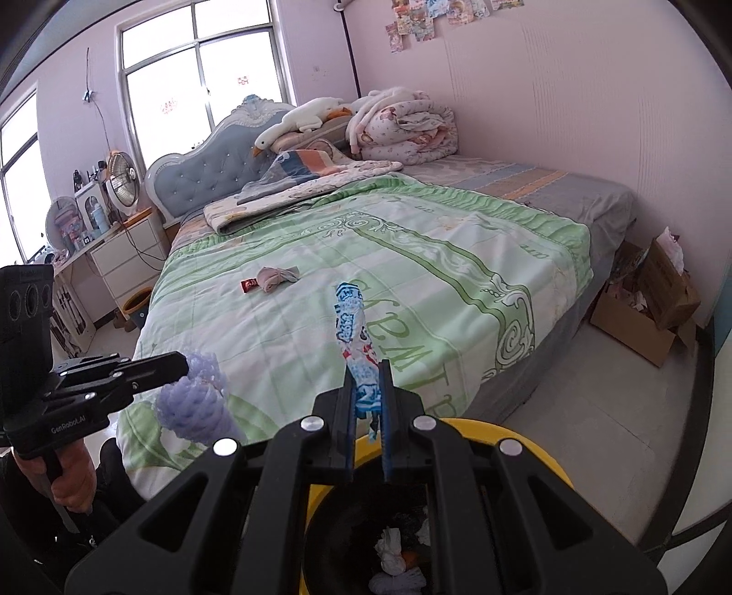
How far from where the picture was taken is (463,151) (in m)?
1.651

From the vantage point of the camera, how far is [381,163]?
133.8 centimetres

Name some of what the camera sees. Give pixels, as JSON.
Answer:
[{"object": "yellow-rimmed bin", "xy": [540, 446]}]

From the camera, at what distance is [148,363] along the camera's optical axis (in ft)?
0.436

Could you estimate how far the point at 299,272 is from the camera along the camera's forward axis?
547mm

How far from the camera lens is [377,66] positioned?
1829 millimetres

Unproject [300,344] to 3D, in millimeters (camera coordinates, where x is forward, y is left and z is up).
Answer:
(376, 92, -65)

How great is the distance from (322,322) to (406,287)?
14.5cm

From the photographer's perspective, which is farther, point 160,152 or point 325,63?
point 325,63

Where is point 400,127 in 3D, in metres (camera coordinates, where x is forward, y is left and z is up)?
(1.351, -0.178, 0.944)

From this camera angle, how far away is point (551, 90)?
89.4cm

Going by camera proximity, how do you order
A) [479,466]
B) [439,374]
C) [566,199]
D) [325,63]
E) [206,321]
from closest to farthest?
[479,466] < [439,374] < [206,321] < [566,199] < [325,63]

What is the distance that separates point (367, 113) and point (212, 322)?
1602 millimetres

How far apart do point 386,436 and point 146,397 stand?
431 mm

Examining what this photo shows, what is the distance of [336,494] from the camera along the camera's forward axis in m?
0.234

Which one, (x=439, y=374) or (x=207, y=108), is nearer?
(x=439, y=374)

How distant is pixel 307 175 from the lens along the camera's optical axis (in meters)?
1.436

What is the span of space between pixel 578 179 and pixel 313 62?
2365mm
